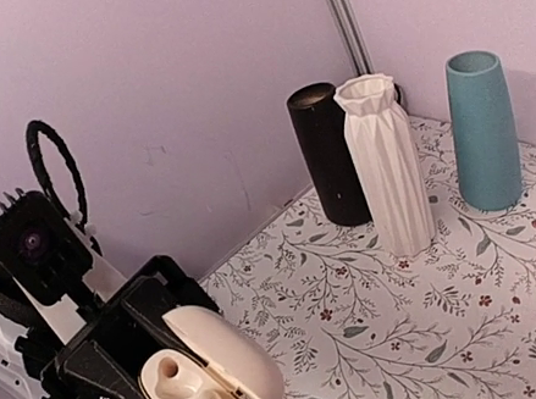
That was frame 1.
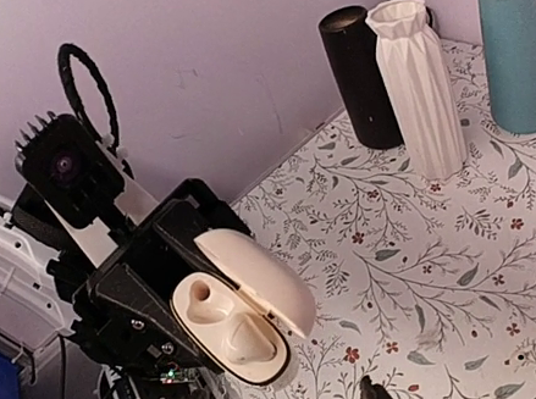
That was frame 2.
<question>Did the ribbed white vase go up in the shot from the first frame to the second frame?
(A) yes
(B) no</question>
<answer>A</answer>
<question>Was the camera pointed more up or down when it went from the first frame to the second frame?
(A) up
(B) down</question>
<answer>B</answer>
